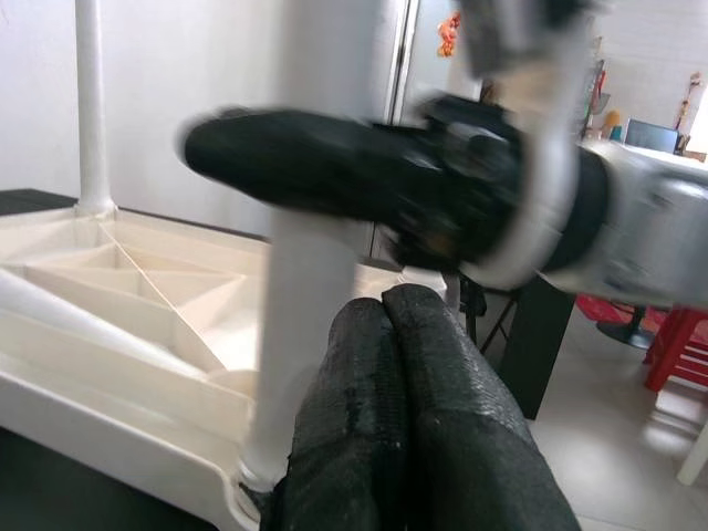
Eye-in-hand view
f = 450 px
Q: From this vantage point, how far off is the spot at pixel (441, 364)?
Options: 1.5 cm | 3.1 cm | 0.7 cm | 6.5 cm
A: 6.5 cm
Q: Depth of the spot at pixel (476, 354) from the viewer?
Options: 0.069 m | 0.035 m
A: 0.069 m
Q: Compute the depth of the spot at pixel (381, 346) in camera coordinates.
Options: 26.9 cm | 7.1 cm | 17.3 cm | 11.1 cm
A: 7.1 cm
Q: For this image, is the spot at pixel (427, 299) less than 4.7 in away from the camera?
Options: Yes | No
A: Yes
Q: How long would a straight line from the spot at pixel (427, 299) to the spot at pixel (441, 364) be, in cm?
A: 2.0 cm
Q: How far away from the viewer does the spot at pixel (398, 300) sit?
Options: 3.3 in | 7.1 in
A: 3.3 in
